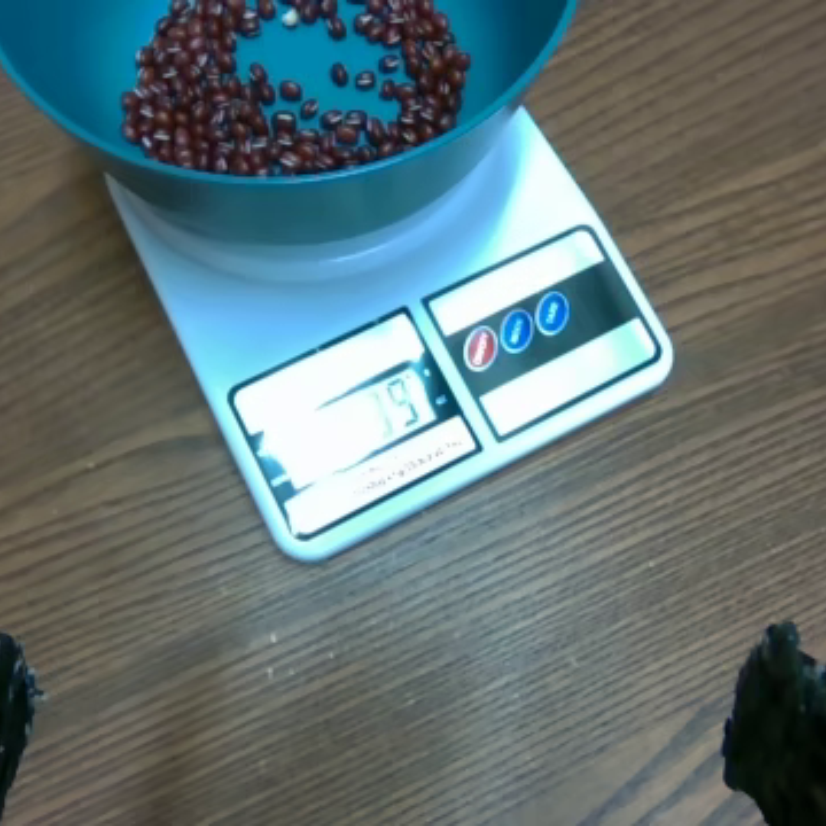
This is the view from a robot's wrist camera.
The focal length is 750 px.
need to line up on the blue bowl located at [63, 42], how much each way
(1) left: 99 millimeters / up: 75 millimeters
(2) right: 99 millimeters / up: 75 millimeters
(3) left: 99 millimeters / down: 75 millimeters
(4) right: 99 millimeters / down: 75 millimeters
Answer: 1
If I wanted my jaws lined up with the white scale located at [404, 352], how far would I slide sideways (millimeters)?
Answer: Right: 4 millimeters
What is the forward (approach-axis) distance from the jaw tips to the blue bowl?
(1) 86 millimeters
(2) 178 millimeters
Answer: 2
